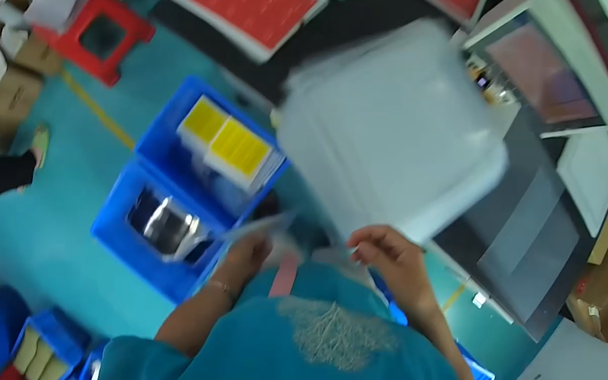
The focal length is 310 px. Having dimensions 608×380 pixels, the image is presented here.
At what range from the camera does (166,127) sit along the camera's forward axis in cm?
111.1

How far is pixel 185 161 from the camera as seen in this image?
50.83 inches

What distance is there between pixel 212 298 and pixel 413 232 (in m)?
0.34

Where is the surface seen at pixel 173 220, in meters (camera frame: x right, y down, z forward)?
(-0.547, 0.127, 1.221)

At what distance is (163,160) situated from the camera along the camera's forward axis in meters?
1.18

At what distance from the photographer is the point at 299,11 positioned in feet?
1.67

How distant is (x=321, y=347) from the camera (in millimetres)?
275

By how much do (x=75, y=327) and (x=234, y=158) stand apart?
4.469 feet

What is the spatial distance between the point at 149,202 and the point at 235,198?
0.39 meters

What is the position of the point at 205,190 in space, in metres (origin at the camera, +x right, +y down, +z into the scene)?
(-0.426, 0.003, 1.309)

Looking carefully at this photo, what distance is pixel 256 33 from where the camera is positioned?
509 millimetres

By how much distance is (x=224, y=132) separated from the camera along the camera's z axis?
3.623 ft

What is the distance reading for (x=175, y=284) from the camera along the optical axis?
3.873 ft

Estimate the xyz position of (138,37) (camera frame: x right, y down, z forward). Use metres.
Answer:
(-0.772, -0.730, 1.191)

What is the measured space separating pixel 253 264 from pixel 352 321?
1.025 feet

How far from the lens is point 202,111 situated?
1146 mm
